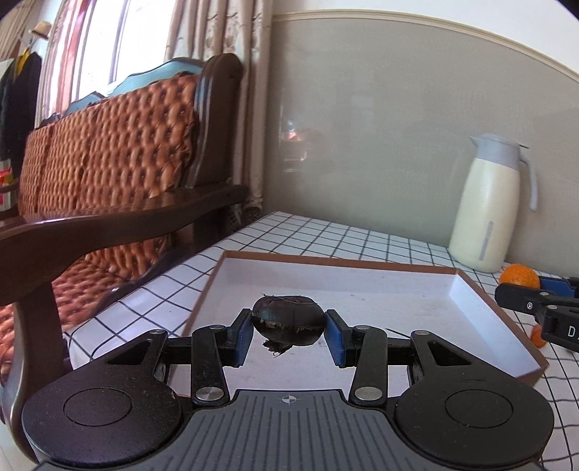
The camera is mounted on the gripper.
Operator: Out of the dark round fruit at pixel (288, 320) and the white tray at pixel (470, 295), which one is the farther away?
[A] the dark round fruit [B] the white tray
Robot: [B]
Operator: i need the depth for the surface at (339, 151)
[A] 426 mm [B] 290 mm [C] 627 mm [D] 922 mm
Robot: [C]
Operator: What's the distance from my viewpoint to the checked desk at pixel (326, 236)?
[A] 559 mm [B] 975 mm [C] 1699 mm [D] 321 mm
Robot: [A]
Operator: Estimate how far from the lens the surface at (474, 123) is.
[A] 333 mm [B] 475 mm [C] 234 mm
Robot: [B]
Operator: Tell me which of the surface at (299, 196) and the surface at (459, 391) is more distant from the lens.
[A] the surface at (459, 391) [B] the surface at (299, 196)
Robot: [B]
Operator: Estimate depth: the surface at (300, 122).
[A] 1880 mm [B] 636 mm [C] 1093 mm
Robot: [B]
Operator: Give the 3D distance separating the white tray at pixel (470, 295) and the checked desk at pixel (326, 236).
[A] 58 mm [B] 320 mm [C] 180 mm [D] 102 mm
Robot: [B]
Operator: Between the dark round fruit at pixel (288, 320) and the surface at (300, 122), how far is it?
[A] 1172 mm [B] 622 mm [C] 2209 mm
Robot: [B]
